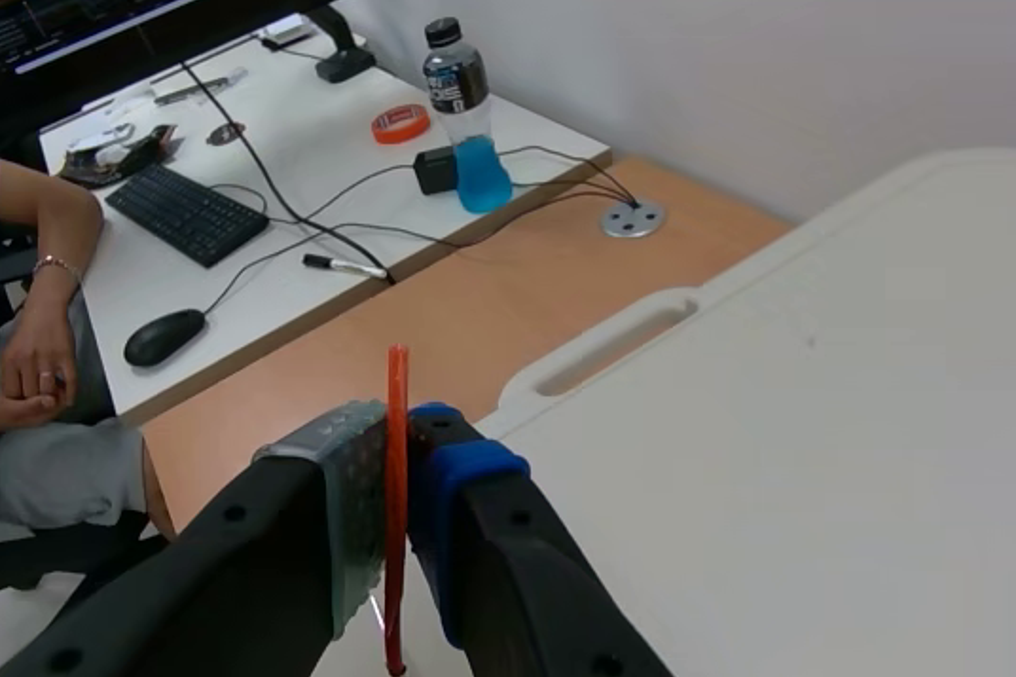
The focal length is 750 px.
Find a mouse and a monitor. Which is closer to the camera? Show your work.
Mouse: at (177, 329), depth ≈ 90.0 cm
Monitor: at (46, 38), depth ≈ 104.6 cm
Depths: 90.0 < 104.6
Closer to the camera: mouse
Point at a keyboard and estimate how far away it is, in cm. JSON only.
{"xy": [192, 219], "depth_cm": 109.6}
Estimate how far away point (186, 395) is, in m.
0.867
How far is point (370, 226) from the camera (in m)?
0.979
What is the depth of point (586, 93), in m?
0.982
